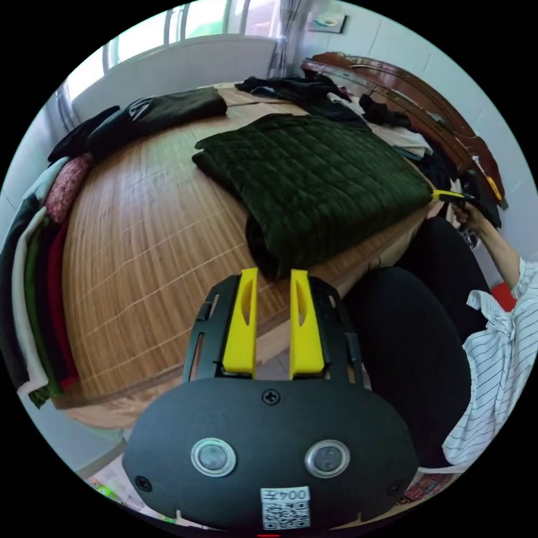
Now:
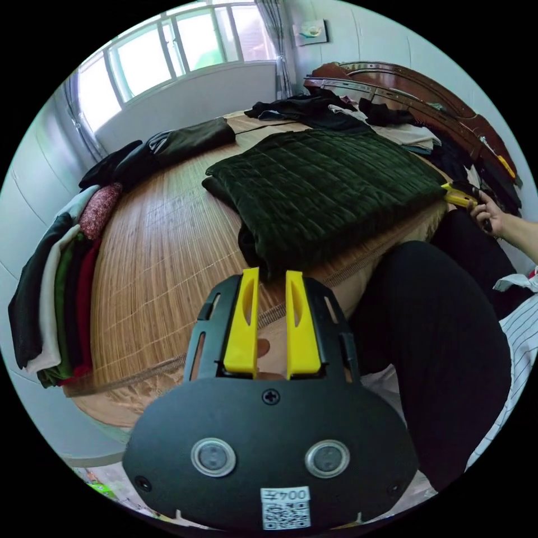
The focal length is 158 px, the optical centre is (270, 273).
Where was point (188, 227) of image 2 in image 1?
[177, 211]
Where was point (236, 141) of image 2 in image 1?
[226, 114]
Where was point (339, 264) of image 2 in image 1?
[341, 264]
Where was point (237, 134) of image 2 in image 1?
[228, 107]
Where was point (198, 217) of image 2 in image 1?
[188, 199]
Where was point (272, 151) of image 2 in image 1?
[271, 132]
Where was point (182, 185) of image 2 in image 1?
[164, 158]
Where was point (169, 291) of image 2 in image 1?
[162, 289]
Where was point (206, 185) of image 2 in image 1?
[197, 161]
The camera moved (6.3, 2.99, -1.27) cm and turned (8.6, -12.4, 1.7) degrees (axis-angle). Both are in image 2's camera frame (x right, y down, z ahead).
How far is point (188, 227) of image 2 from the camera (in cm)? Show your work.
In image 1: (177, 211)
Lens distortion: too large to triangulate
Depth by eye ≈ 31.6 cm
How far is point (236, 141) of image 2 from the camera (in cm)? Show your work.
In image 1: (226, 114)
Lens distortion: too large to triangulate
Depth by eye ≈ 55.7 cm
